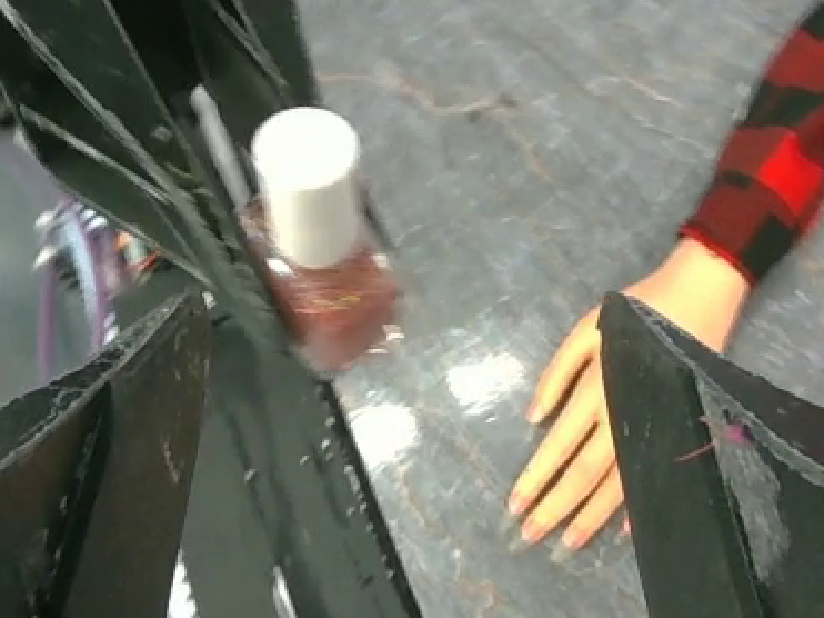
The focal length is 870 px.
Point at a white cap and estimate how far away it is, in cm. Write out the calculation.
Pixel: (305, 150)
Opposite edges: (259, 189), (355, 186)
Apparent size = sqrt((355 - 259)**2 + (189 - 186)**2) = 96 px
True size ~ 1.6 cm
Depth = focal length * true size / apparent size = 870 * 1.6 / 96 = 14.5 cm
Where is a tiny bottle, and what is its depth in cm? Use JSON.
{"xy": [329, 276], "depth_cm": 16.4}
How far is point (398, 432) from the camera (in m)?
0.53
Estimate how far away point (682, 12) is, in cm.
61.9
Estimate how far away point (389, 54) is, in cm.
64.6
